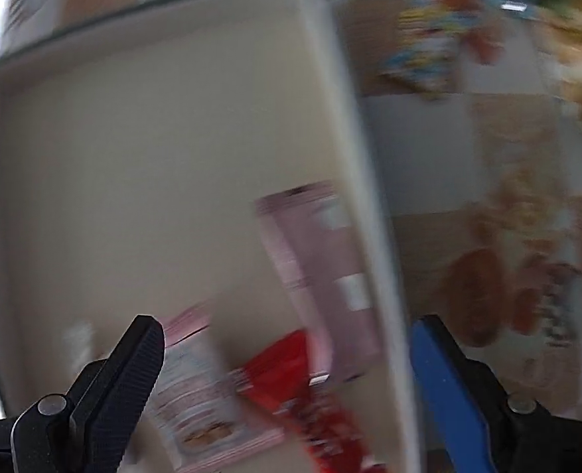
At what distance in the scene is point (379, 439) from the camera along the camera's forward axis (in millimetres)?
189

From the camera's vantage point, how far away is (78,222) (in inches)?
8.01

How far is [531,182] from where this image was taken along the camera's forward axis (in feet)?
0.664

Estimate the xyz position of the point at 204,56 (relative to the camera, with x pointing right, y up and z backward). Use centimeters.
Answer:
(-4.8, 10.0, -20.8)

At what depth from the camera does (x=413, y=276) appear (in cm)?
20.2

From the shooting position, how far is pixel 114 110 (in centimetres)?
20.7

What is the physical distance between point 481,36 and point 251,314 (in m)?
0.209

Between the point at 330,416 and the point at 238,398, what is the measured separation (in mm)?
45

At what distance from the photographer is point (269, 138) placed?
0.204 m

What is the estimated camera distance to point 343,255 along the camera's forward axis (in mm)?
187

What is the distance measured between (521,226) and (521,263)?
0.020 metres

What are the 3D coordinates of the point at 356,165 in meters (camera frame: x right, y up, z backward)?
(0.033, 0.035, -0.200)

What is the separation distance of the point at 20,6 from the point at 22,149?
0.123 metres

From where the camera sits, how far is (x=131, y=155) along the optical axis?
20.5 cm

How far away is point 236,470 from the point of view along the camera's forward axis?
0.627ft

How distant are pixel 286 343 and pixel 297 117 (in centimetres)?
11.3

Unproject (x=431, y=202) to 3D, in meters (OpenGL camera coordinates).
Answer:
(0.073, 0.017, -0.204)

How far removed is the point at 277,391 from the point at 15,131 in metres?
0.216
